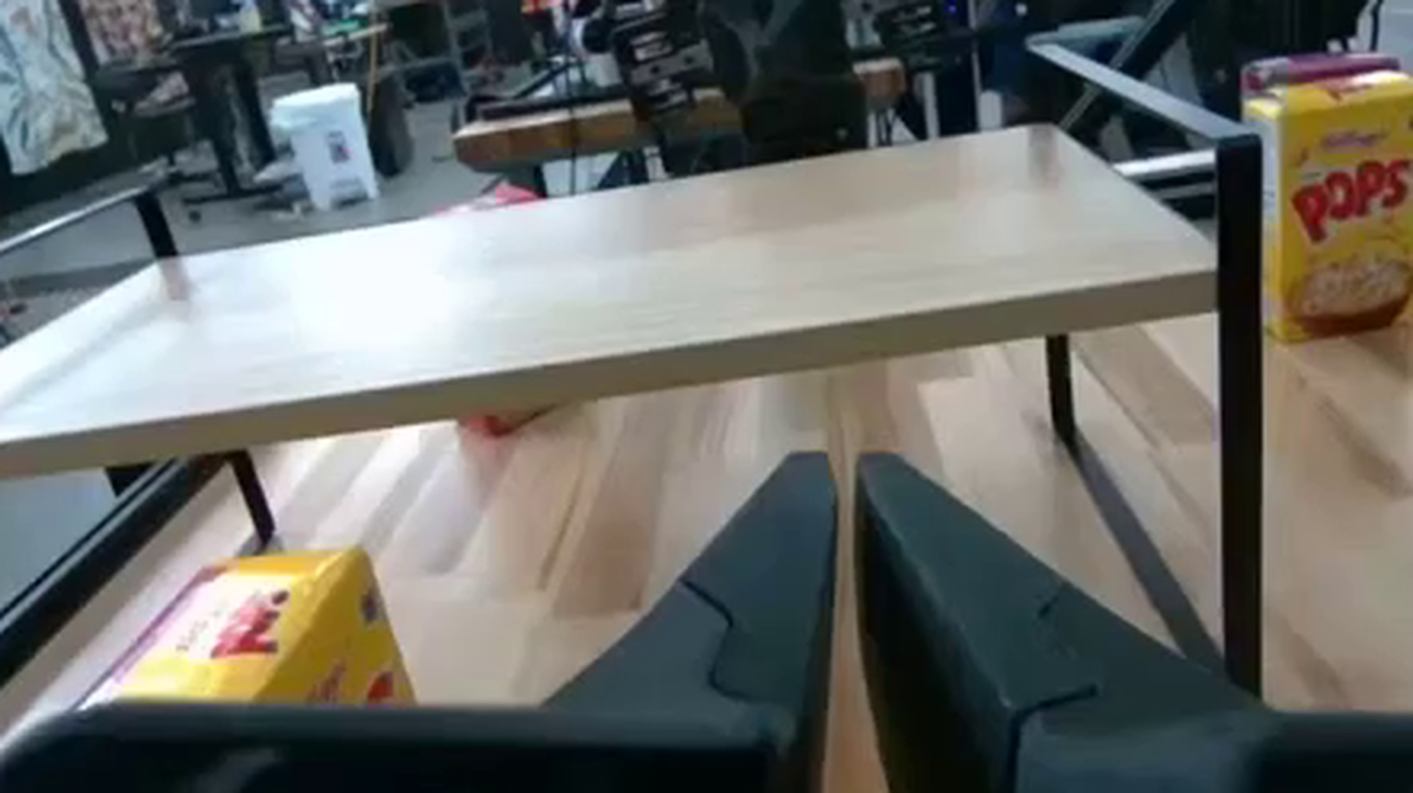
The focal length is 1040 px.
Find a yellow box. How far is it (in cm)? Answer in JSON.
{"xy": [1344, 126], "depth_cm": 49.5}
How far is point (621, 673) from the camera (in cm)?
6.1
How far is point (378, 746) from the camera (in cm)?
3.4
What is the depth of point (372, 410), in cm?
27.8
